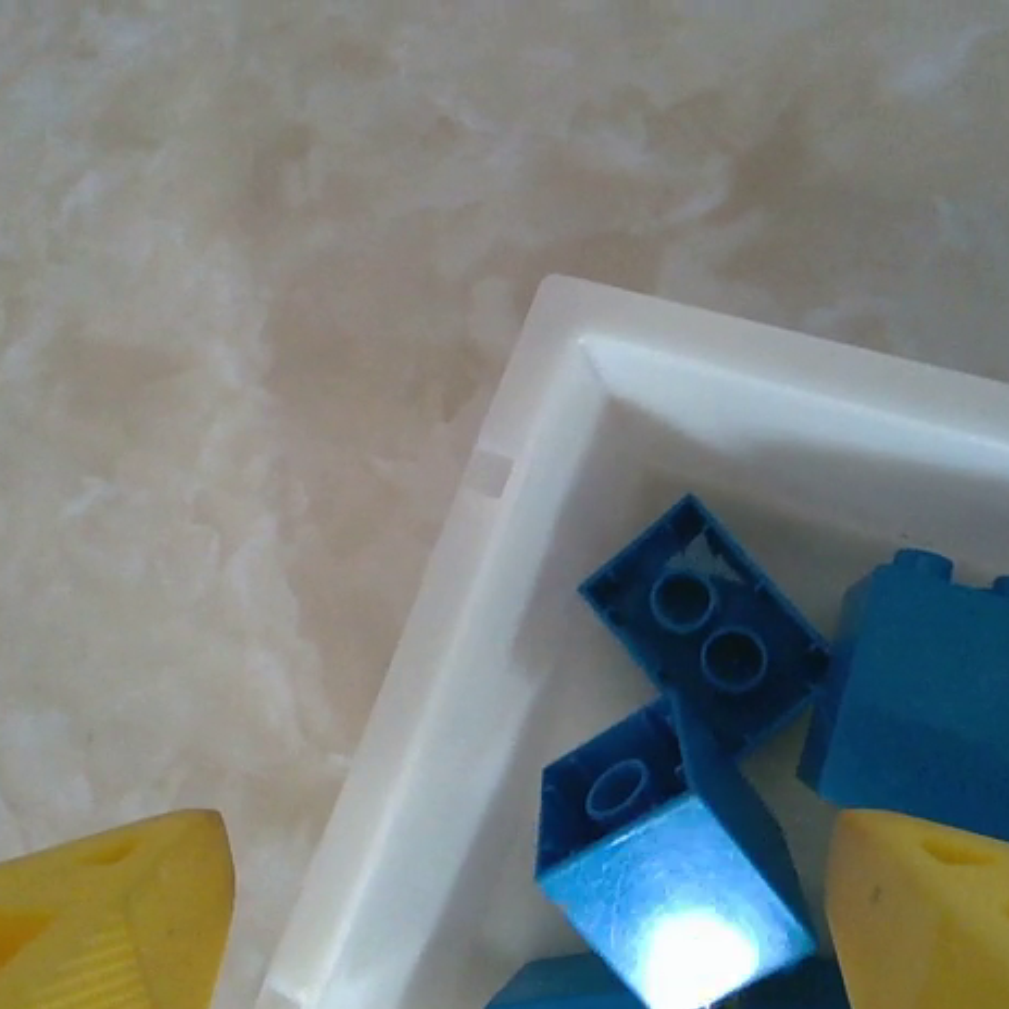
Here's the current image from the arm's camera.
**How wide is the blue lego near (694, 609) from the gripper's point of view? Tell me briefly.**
31 millimetres

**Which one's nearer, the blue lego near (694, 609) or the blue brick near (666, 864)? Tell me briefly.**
The blue brick is closest.

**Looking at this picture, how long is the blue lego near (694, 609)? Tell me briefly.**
Around 47 millimetres, longest side.

